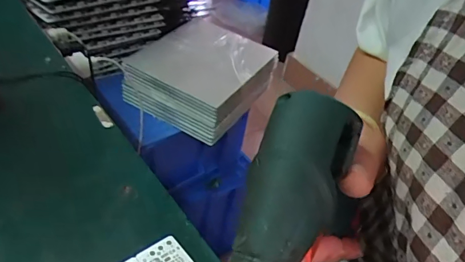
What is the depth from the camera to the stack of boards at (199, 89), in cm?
87.3
